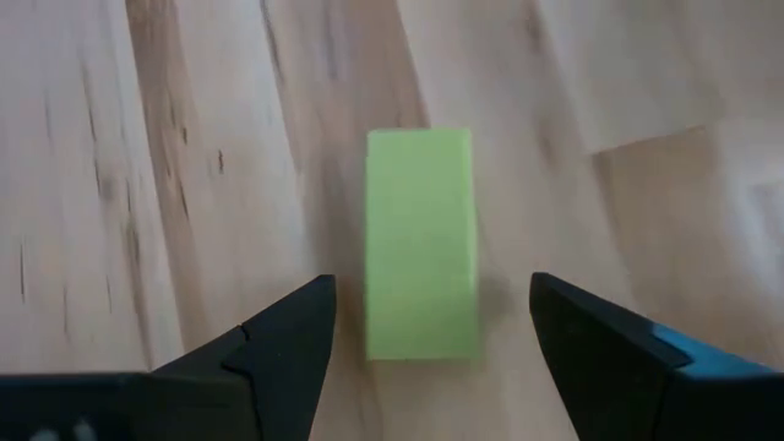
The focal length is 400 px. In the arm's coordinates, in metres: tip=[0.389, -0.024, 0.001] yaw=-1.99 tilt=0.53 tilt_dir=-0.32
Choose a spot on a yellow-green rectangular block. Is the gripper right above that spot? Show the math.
Yellow-green rectangular block: at (420, 245)
Where the gripper would land: (437, 289)
Gap right in the picture ≈ -0.004 m
Gap up in the picture ≈ 0.012 m
Picture right, in the arm's axes = (cos(yaw), sin(yaw)) = (cos(-1.99), sin(-1.99)) = (-0.407, -0.913)
Picture up, in the arm's axes = (-sin(yaw), cos(yaw)) = (0.913, -0.407)
Move = gap right × picture right + gap up × picture up = -0.004 × (-0.407, -0.913) + 0.012 × (0.913, -0.407) = (0.013, -0.001) m
Goal = tip + move = (0.389, -0.024) + (0.013, -0.001) = (0.402, -0.025) m
Distance to move = √(0.013² + (-0.001)²) = 0.013 m
Lined up (within 0.02 m)? 0.013 < 0.02, so yes
